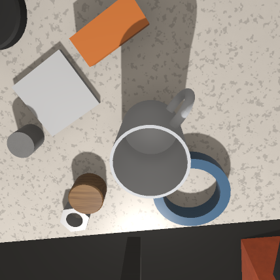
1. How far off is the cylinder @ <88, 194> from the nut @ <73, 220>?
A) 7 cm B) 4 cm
A) 7 cm
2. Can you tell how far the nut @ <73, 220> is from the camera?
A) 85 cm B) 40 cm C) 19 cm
B) 40 cm
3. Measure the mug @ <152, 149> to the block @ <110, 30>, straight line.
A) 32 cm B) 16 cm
B) 16 cm
